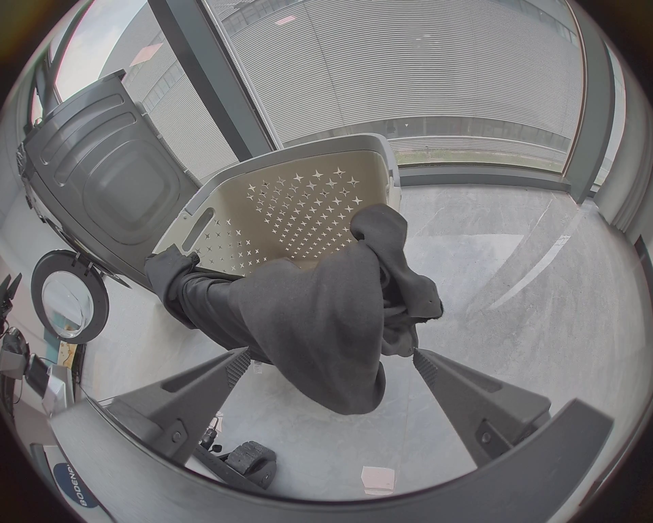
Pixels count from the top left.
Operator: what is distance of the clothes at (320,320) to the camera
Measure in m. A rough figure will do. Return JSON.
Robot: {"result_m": 0.08}
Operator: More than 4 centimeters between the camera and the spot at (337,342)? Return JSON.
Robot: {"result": true}
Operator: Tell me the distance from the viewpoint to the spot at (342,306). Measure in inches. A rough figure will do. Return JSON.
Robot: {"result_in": 3}
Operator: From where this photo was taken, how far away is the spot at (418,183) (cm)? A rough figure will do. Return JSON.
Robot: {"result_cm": 62}
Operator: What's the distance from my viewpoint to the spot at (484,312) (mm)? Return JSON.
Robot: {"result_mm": 329}
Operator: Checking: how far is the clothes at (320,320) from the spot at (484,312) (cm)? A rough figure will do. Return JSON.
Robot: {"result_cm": 46}
